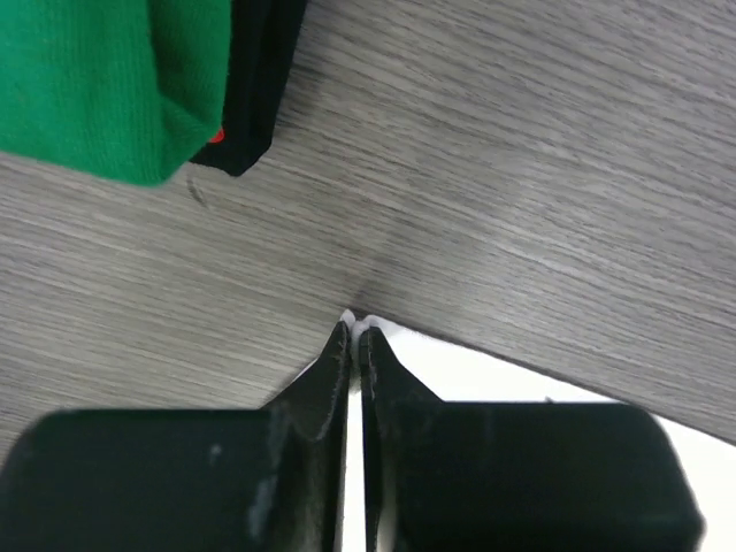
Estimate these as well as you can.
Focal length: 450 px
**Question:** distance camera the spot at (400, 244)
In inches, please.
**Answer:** 5.5

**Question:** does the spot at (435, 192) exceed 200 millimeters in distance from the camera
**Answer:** No

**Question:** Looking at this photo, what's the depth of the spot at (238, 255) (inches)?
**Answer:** 5.5

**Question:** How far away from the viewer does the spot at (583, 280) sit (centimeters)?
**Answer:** 14.5

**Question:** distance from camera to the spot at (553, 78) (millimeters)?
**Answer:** 120

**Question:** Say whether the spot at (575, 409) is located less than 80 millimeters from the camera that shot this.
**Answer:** Yes

